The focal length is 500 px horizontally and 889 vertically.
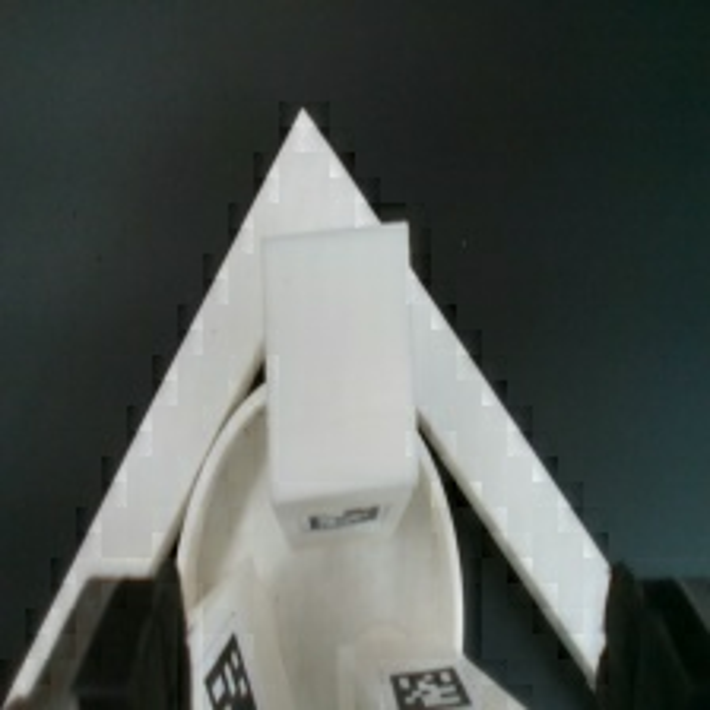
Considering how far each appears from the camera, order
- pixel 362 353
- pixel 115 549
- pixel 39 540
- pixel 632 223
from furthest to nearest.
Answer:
pixel 632 223 > pixel 39 540 > pixel 115 549 > pixel 362 353

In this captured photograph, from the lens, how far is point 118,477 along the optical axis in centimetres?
17.1

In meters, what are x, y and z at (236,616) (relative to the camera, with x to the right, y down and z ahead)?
(-0.036, 0.044, 0.146)

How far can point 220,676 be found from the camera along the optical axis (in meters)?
0.13

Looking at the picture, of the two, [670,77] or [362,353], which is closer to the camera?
[362,353]

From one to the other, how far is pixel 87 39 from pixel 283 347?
14.8cm

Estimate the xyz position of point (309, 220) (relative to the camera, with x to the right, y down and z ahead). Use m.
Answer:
(-0.018, -0.026, 0.178)

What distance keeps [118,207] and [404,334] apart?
0.14 metres

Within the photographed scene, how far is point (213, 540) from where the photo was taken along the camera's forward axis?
0.613 feet

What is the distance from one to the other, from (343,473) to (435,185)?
12.1cm

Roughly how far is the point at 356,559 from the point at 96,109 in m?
0.15

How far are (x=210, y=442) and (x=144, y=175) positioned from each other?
7.4 centimetres

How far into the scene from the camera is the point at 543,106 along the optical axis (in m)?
0.22

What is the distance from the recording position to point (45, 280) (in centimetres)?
19.9

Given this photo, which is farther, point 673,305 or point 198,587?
point 673,305

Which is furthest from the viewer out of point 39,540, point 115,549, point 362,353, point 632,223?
point 632,223

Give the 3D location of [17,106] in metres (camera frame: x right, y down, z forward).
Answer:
(-0.137, -0.055, 0.200)

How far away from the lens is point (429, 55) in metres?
0.21

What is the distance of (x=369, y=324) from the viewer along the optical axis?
11.4cm

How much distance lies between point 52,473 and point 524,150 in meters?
0.21

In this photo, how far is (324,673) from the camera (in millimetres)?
195

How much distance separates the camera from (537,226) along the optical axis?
0.709ft

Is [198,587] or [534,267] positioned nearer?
[198,587]
